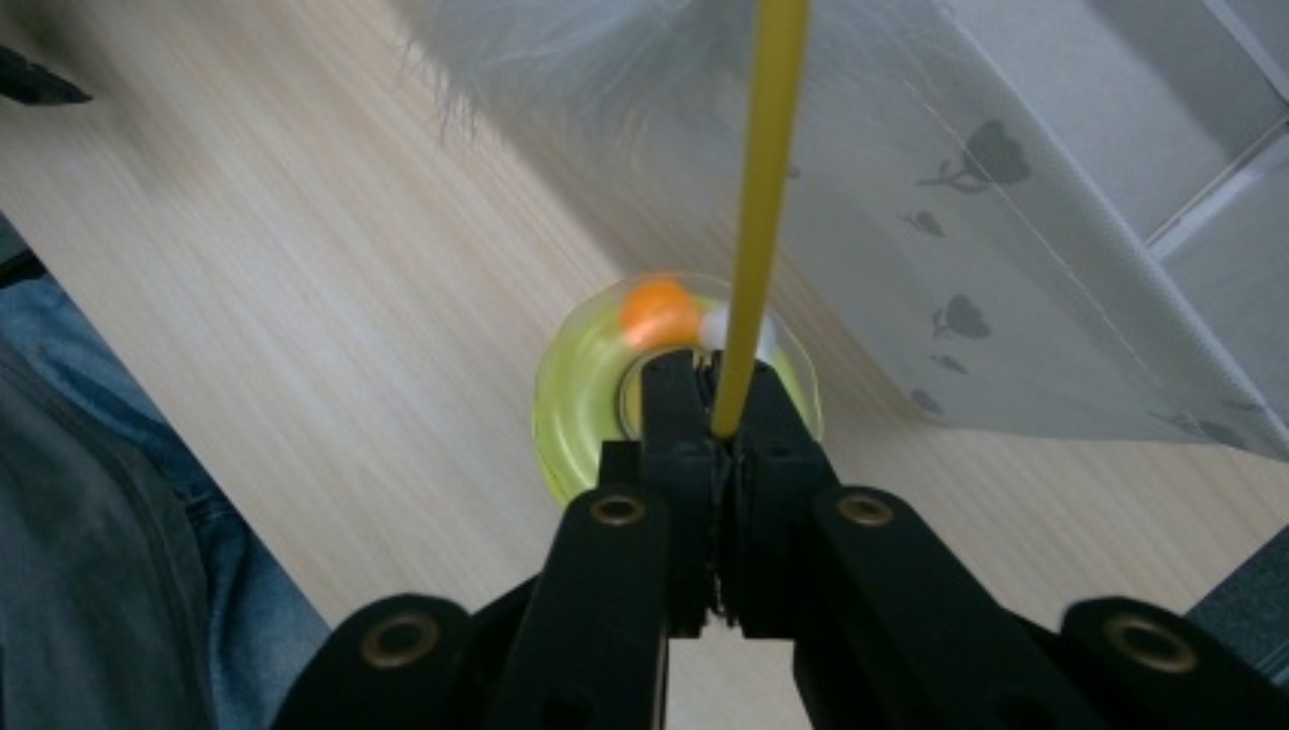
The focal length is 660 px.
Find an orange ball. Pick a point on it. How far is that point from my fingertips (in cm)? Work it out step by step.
Where the fingertips would meet: at (695, 403), depth: about 11.2 cm
Orange ball: at (661, 317), depth: about 16.6 cm
Forward = object depth - fingertip depth = 16.6 - 11.2 = 5.4 cm
Right of the fingertips: about -0.4 cm
Down from the fingertips: about -1.8 cm
Straight-line distance = sqrt(forward^2 + right^2 + down^2) = sqrt(5.4^2 + (-0.4)^2 + (-1.8)^2) = 5.7 cm
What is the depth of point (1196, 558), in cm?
35.3
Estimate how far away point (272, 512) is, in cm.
35.3
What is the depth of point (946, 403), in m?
0.316
